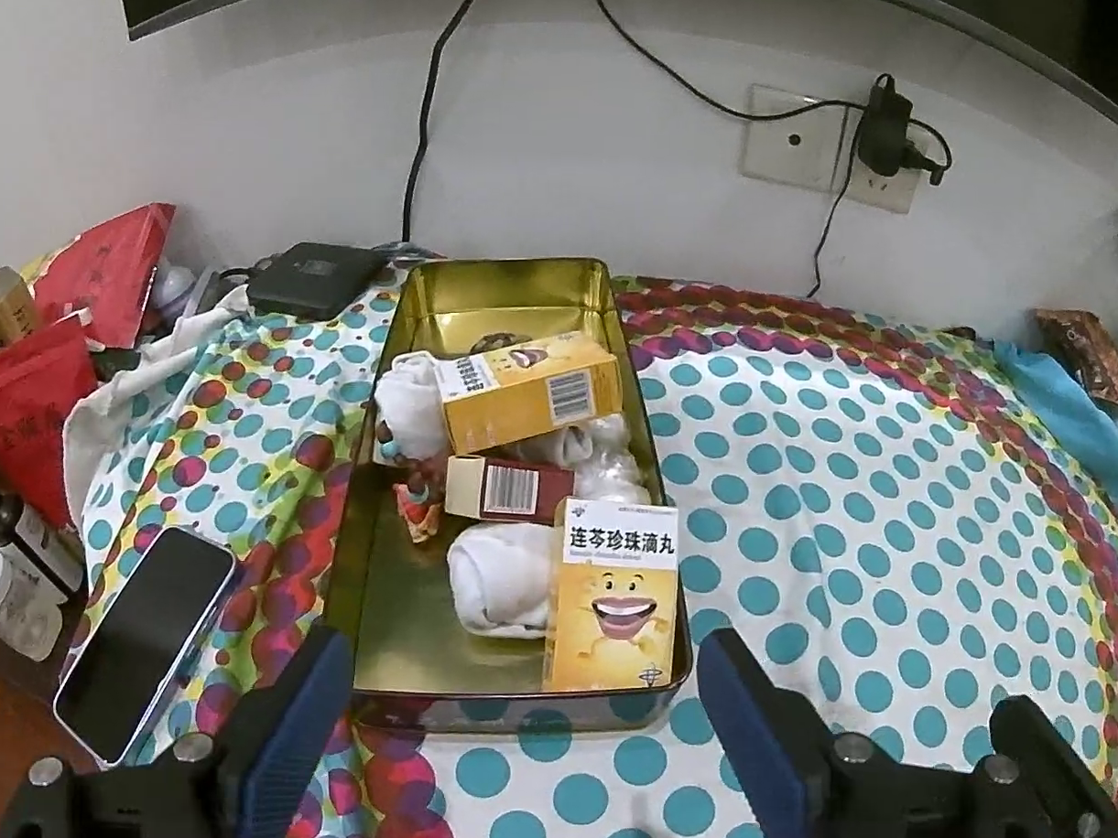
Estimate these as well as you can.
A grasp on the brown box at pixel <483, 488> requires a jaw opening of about 2.9 cm.
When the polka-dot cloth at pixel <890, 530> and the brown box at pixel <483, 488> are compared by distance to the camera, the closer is the brown box.
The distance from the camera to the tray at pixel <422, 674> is 25.9 cm.
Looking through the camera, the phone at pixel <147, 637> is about 25.7 cm away.
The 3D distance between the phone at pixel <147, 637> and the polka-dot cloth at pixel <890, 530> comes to 45.5 cm.
